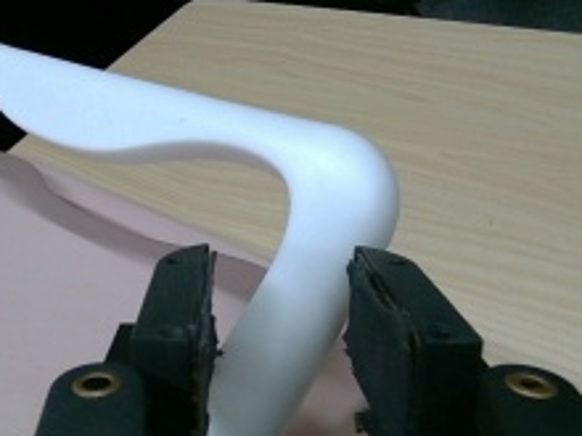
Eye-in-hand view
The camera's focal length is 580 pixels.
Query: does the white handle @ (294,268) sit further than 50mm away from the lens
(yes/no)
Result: Yes
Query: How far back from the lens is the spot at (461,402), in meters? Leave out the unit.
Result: 0.08
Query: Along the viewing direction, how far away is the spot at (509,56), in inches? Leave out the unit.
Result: 19
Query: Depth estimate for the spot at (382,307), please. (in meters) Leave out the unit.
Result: 0.09
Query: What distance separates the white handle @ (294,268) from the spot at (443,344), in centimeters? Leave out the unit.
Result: 4
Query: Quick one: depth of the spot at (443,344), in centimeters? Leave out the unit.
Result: 7
